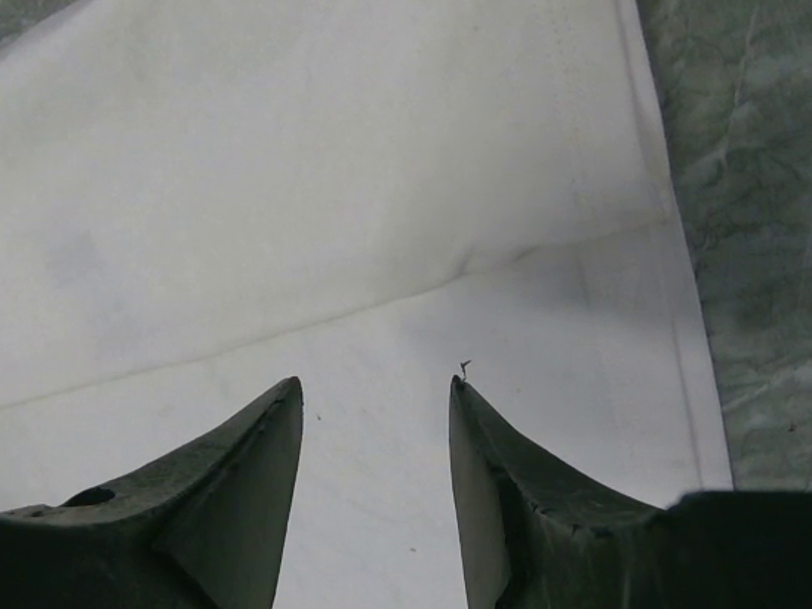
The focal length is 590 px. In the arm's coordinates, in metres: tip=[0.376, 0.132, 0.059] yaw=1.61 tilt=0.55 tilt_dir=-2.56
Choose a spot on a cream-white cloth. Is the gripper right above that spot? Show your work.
Cream-white cloth: pixel (357, 182)
Where the gripper would land: (422, 324)
Error right in the image ≈ -0.021 m
Error up in the image ≈ 0.045 m
Image right, in the arm's axes = (cos(yaw), sin(yaw)) = (cos(1.61), sin(1.61)) = (-0.039, 0.999)
Image up, in the arm's axes = (-sin(yaw), cos(yaw)) = (-0.999, -0.039)
Move = error right × image right + error up × image up = -0.021 × (-0.039, 0.999) + 0.045 × (-0.999, -0.039) = (-0.044, -0.023) m
Goal = tip + move = (0.376, 0.132) + (-0.044, -0.023) = (0.332, 0.109) m
Distance to move = √((-0.044)² + (-0.023)²) = 0.050 m
Lined up (within 0.02 m)? 0.050 ≥ 0.02, so no
